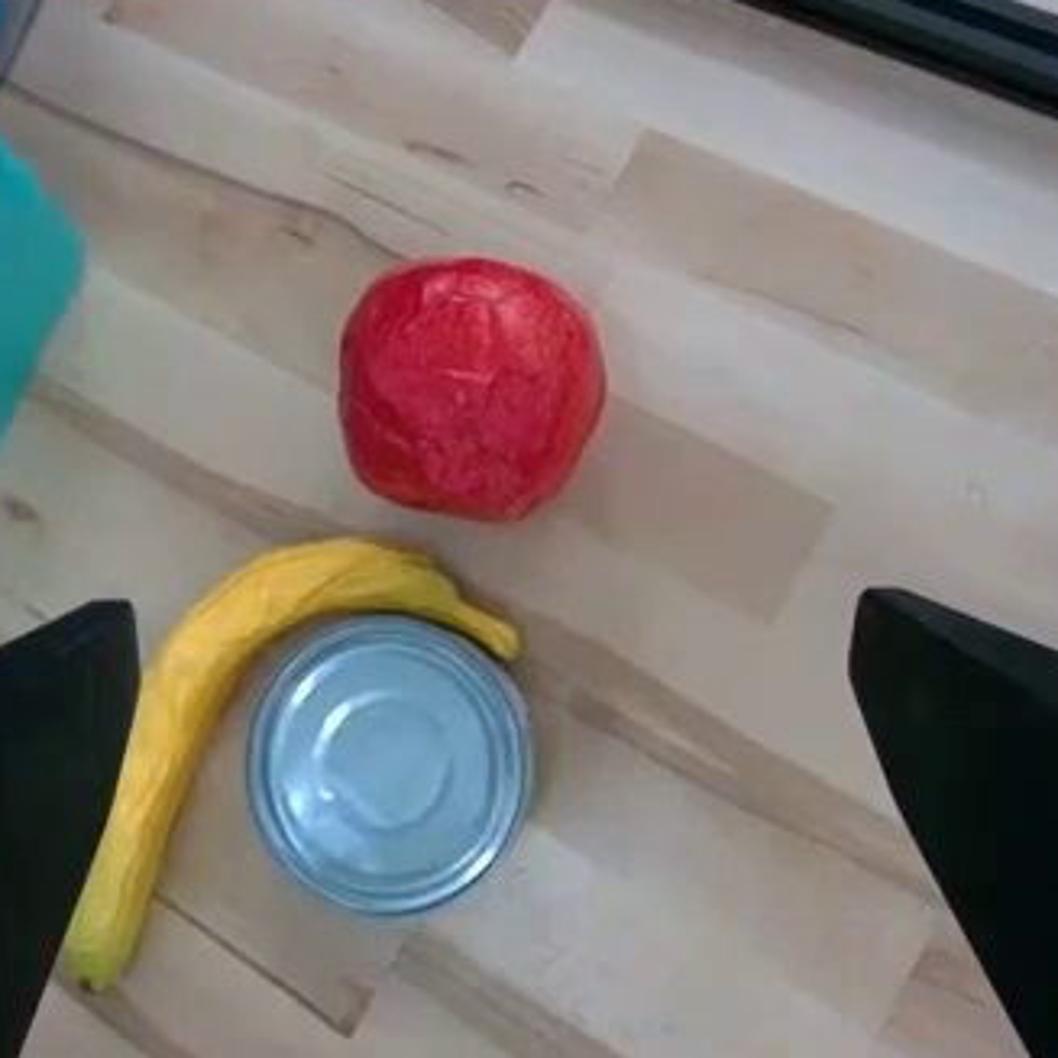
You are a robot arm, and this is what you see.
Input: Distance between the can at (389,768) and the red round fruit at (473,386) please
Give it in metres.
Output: Approximately 0.116 metres.
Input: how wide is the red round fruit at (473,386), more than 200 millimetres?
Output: no
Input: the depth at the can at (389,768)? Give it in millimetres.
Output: About 310 millimetres from the camera.
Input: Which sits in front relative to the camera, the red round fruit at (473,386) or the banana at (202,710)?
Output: It's the red round fruit.
